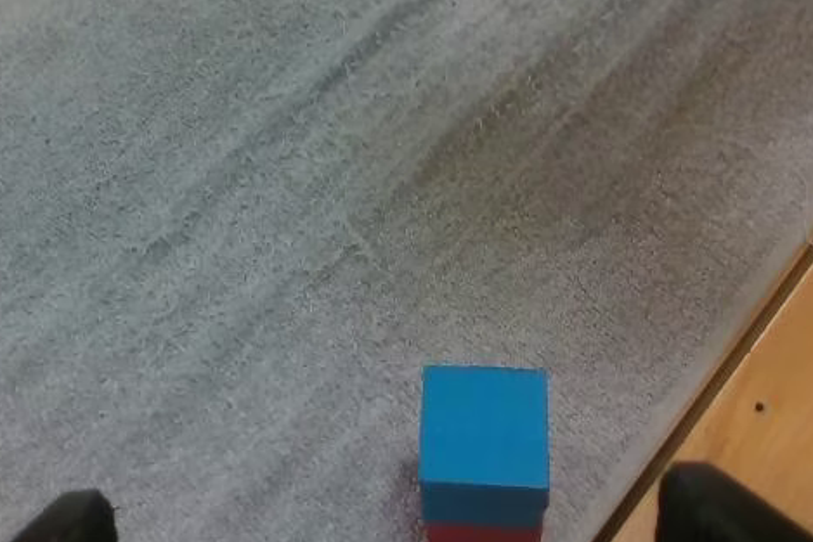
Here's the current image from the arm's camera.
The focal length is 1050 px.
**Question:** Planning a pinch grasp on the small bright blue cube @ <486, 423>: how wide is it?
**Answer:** 3.8 centimetres

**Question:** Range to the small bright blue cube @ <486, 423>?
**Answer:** 32.2 centimetres

